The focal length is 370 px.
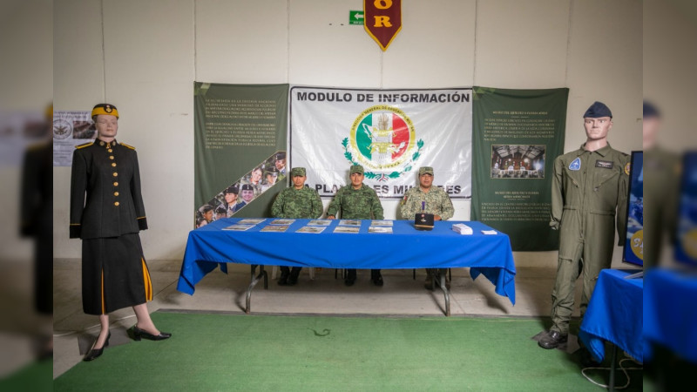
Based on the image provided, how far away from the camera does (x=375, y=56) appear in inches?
152

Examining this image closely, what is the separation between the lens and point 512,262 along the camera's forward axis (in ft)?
8.30

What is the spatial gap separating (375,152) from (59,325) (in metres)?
2.99

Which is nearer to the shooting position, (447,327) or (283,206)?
(447,327)

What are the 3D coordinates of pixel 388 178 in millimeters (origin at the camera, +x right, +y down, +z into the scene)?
(427, -192, 3939)

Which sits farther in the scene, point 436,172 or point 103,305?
point 436,172

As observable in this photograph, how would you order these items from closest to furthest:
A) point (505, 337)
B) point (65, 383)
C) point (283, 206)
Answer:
1. point (65, 383)
2. point (505, 337)
3. point (283, 206)

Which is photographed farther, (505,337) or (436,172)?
(436,172)

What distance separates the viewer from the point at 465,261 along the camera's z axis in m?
2.51

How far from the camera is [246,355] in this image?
2.12 meters

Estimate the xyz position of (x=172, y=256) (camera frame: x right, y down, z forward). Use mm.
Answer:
(-1933, 667, 4027)

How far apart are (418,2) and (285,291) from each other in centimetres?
319

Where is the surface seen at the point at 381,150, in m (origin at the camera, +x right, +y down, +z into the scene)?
(0.35, -0.49, 3.92)

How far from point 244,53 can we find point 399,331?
3154 millimetres

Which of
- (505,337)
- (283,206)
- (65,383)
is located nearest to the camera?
(65,383)

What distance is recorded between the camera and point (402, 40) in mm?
3842

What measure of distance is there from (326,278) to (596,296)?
7.66ft

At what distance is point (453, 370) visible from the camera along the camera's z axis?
6.54 feet

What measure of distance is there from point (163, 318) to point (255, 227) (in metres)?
0.91

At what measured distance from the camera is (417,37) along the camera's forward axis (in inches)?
151

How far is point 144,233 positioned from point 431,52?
144 inches

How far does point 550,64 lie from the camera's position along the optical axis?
3883 millimetres

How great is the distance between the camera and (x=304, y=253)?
2.55 m
